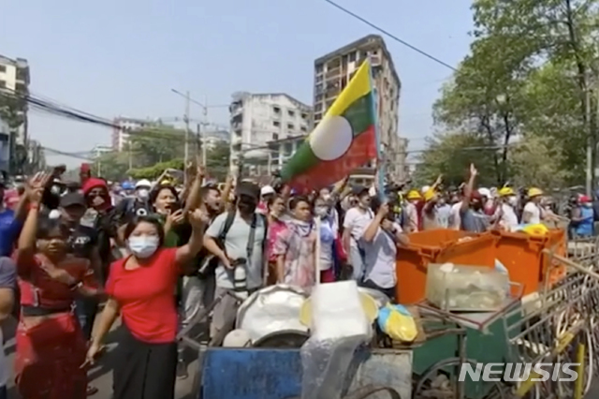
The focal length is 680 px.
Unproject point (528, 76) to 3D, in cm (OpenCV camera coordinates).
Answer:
(785, -422, 2331)

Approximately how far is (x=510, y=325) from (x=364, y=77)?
2845 mm

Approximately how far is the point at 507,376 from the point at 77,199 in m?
3.18

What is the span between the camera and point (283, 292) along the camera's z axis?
3926 mm

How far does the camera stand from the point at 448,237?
287 inches

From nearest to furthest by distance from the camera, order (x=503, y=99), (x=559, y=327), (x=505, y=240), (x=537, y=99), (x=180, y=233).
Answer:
1. (x=559, y=327)
2. (x=180, y=233)
3. (x=505, y=240)
4. (x=537, y=99)
5. (x=503, y=99)

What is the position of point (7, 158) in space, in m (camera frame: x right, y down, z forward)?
(-12.83, -1.79, 29.80)

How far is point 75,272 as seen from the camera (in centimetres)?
390

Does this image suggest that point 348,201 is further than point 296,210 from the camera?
Yes

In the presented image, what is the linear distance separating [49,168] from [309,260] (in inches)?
95.0

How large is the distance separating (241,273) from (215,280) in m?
0.44

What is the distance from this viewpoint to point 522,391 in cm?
407

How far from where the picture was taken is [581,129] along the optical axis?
22.7 m

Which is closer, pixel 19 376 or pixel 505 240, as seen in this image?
pixel 19 376

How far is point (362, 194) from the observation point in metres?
7.23

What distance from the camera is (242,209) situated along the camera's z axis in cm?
539

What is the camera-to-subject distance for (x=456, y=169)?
41.6 m

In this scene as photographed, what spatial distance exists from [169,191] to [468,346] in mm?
3078

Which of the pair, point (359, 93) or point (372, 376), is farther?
point (359, 93)

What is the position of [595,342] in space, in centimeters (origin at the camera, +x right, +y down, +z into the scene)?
(227, 109, 520)

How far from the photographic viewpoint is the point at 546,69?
22391 mm

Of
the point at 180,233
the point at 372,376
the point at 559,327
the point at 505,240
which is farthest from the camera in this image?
the point at 505,240

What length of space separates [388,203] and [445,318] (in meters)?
2.34
